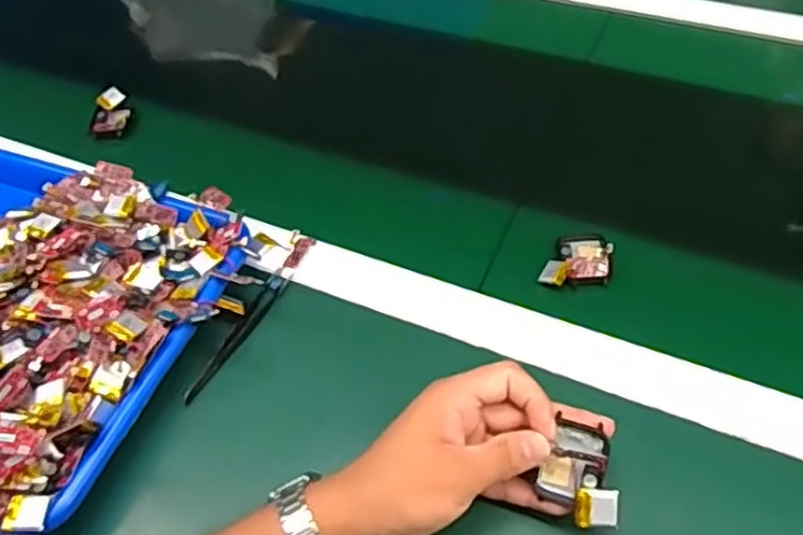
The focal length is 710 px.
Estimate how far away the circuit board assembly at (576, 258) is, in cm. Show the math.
Endpoints: (538, 275), (612, 271)
Real span ≈ 5.5 cm
Span in pixels = sqrt((612 - 538)^2 + (275 - 271)^2) = 74 px
Depth = focal length * real span / span in pixels = 710 * 5.5 / 74 = 52.8 cm
